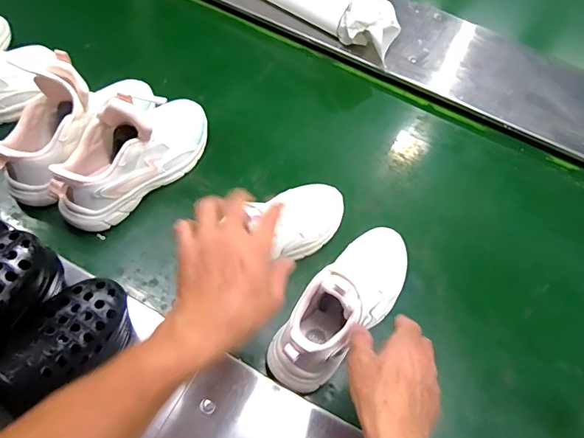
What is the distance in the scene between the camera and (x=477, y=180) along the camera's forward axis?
749 mm

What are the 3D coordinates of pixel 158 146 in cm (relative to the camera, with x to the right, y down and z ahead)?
(-18.3, -9.9, 60.4)

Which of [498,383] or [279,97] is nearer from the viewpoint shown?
[498,383]

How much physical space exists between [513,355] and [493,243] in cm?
17.2

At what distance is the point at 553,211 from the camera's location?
0.730 meters

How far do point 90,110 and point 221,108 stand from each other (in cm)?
21.3

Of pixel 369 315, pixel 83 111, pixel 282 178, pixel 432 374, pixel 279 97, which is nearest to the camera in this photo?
pixel 432 374

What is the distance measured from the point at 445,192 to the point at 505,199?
0.351ft

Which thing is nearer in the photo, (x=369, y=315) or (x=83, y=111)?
(x=369, y=315)

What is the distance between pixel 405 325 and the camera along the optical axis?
1.439 ft

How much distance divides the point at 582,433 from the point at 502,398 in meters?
0.099

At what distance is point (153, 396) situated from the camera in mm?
323

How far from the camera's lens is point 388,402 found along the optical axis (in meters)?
0.359

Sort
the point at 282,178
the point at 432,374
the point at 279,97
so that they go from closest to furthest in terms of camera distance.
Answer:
the point at 432,374 < the point at 282,178 < the point at 279,97

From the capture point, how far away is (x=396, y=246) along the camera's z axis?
1.965 ft

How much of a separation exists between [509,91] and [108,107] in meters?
0.696

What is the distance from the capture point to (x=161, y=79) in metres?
0.772

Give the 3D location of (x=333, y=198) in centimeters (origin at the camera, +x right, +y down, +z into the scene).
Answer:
(6.0, -2.9, 63.6)

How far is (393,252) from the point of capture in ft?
1.946

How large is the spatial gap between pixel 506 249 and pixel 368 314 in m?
0.296

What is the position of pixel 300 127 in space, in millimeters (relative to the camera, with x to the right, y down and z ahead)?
(14, -154, 743)

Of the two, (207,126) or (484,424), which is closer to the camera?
(484,424)

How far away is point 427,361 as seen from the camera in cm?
41.5
